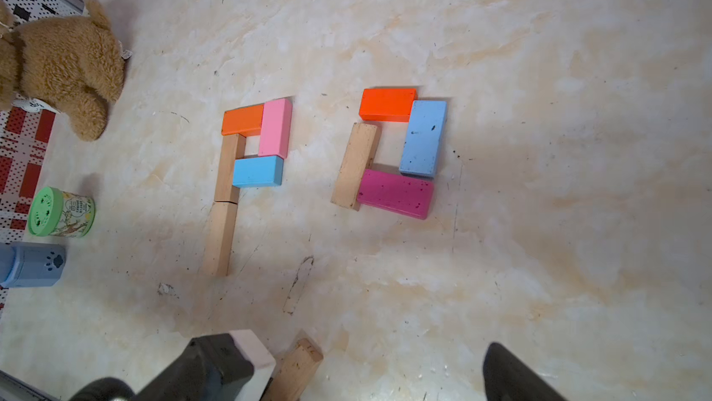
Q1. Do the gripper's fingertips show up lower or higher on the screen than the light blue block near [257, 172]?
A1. Lower.

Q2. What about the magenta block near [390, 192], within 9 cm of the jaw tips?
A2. No.

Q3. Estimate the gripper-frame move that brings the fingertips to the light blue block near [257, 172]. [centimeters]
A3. Left: 8.9 cm, down: 2.1 cm and forward: 22.7 cm.

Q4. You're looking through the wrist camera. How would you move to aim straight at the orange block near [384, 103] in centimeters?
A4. Right: 4.1 cm and up: 4.7 cm.

